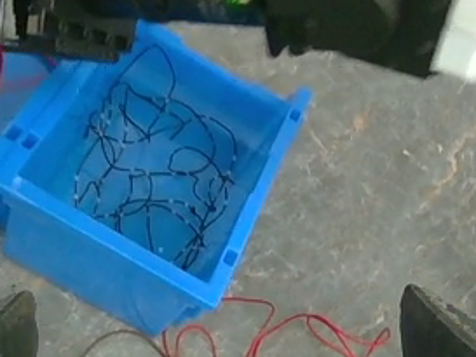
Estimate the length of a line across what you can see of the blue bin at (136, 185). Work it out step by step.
Physical size: about 15.0 cm
Edges: (33, 126), (253, 224)
Apparent size = sqrt((253 - 33)^2 + (224 - 126)^2) = 241 px
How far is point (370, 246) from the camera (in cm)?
61.7
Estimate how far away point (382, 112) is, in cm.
70.8
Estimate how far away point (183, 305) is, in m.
0.437
